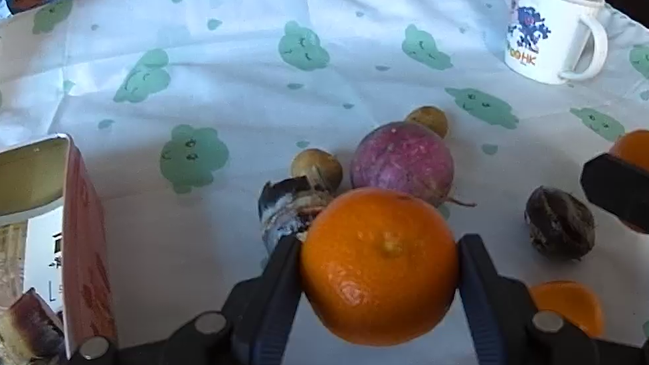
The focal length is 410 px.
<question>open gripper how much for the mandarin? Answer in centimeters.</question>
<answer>~4.2cm</answer>
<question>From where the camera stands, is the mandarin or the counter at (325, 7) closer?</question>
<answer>the mandarin</answer>
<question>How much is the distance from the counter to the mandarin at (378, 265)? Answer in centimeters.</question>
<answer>~32.9cm</answer>
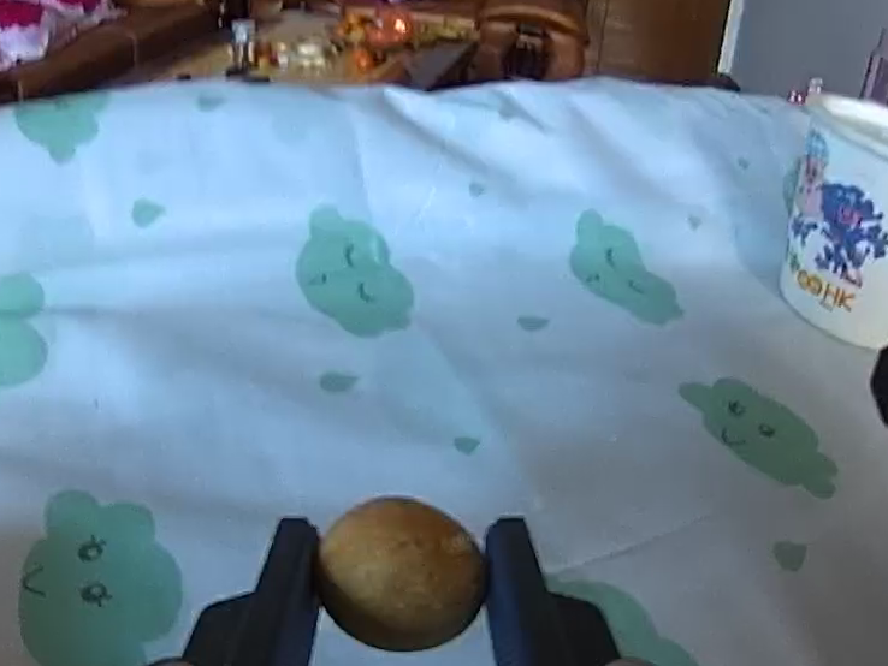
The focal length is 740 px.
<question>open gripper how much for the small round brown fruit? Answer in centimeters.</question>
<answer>~2.6cm</answer>
